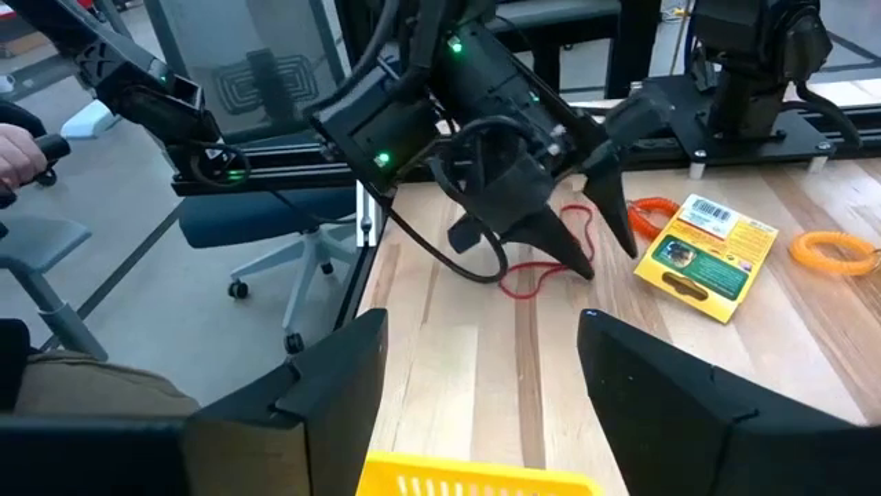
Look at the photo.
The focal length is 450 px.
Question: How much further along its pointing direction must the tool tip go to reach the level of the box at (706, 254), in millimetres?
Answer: 221

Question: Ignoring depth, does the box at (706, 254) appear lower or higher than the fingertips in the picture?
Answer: higher

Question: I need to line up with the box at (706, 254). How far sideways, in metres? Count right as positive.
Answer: +0.192

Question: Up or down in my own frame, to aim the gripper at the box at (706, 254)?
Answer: down

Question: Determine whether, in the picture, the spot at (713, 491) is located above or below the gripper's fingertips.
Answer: below

